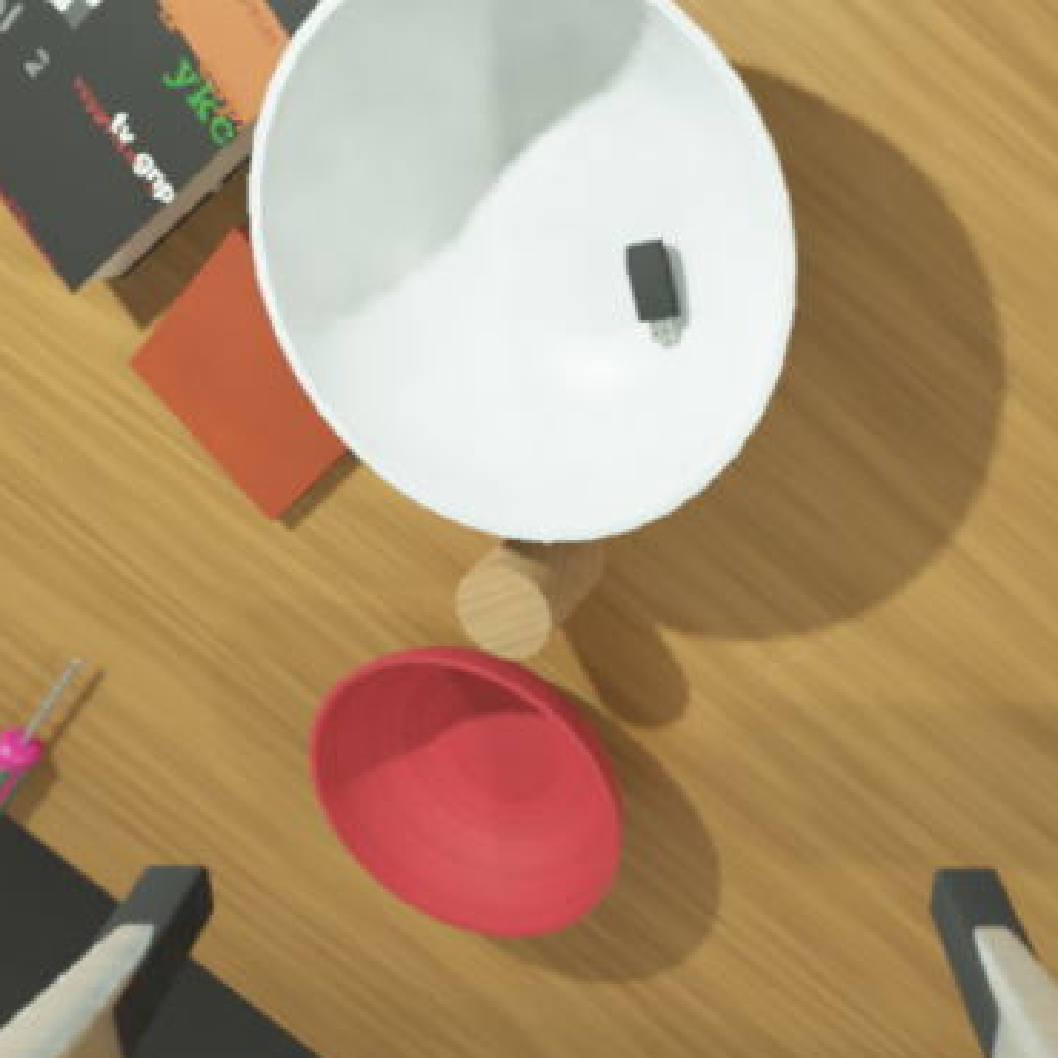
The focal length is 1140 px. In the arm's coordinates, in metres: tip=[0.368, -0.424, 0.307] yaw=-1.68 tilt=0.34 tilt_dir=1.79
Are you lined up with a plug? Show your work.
Plug: at (653, 287)
Spot straight below the gripper: (840, 419)
Offset right in the image ≈ -0.060 m
Offset up in the image ≈ 0.040 m
Image right, in the arm's axes = (cos(yaw), sin(yaw)) = (cos(-1.68), sin(-1.68)) = (-0.109, -0.994)
Image up, in the arm's axes = (-sin(yaw), cos(yaw)) = (0.994, -0.109)
Move = offset right × image right + offset up × image up = -0.060 × (-0.109, -0.994) + 0.040 × (0.994, -0.109) = (0.046, 0.055) m
Target = tip + move = (0.368, -0.424) + (0.046, 0.055) = (0.414, -0.369) m
Distance to move = √(0.046² + 0.055²) = 0.072 m
Lined up (within 0.02 m)? 0.072 ≥ 0.02, so no
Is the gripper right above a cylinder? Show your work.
Cylinder: at (527, 593)
Spot straight below the gripper: (840, 419)
Offset right in the image ≈ -0.089 m
Offset up in the image ≈ -0.052 m
Image right, in the arm's axes = (cos(yaw), sin(yaw)) = (cos(-1.68), sin(-1.68)) = (-0.109, -0.994)
Image up, in the arm's axes = (-sin(yaw), cos(yaw)) = (0.994, -0.109)
Move = offset right × image right + offset up × image up = -0.089 × (-0.109, -0.994) + (-0.052) × (0.994, -0.109) = (-0.042, 0.094) m
Target = tip + move = (0.368, -0.424) + (-0.042, 0.094) = (0.326, -0.330) m
Distance to move = √((-0.042)² + 0.094²) = 0.103 m
Lined up (within 0.02 m)? 0.103 ≥ 0.02, so no
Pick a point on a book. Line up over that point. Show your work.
Book: at (98, 61)
Spot straight below the gripper: (840, 419)
Offset right in the image ≈ -0.240 m
Offset up in the image ≈ 0.097 m
Image right, in the arm's axes = (cos(yaw), sin(yaw)) = (cos(-1.68), sin(-1.68)) = (-0.109, -0.994)
Image up, in the arm's axes = (-sin(yaw), cos(yaw)) = (0.994, -0.109)
Move = offset right × image right + offset up × image up = -0.240 × (-0.109, -0.994) + 0.097 × (0.994, -0.109) = (0.123, 0.228) m
Target = tip + move = (0.368, -0.424) + (0.123, 0.228) = (0.491, -0.196) m
Distance to move = √(0.123² + 0.228²) = 0.259 m
Lined up to begin with (within 0.02 m)? 0.259 ≥ 0.02, so no
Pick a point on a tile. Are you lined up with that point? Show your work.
Tile: at (238, 381)
Spot straight below the gripper: (840, 419)
Offset right in the image ≈ -0.221 m
Offset up in the image ≈ -0.008 m (measured parallel to the ground, though from here the point appears above the landing spot)
Image right, in the arm's axes = (cos(yaw), sin(yaw)) = (cos(-1.68), sin(-1.68)) = (-0.109, -0.994)
Image up, in the arm's axes = (-sin(yaw), cos(yaw)) = (0.994, -0.109)
Move = offset right × image right + offset up × image up = -0.221 × (-0.109, -0.994) + (-0.008) × (0.994, -0.109) = (0.016, 0.221) m
Target = tip + move = (0.368, -0.424) + (0.016, 0.221) = (0.384, -0.203) m
Distance to move = √(0.016² + 0.221²) = 0.222 m
Lined up (within 0.02 m)? 0.222 ≥ 0.02, so no
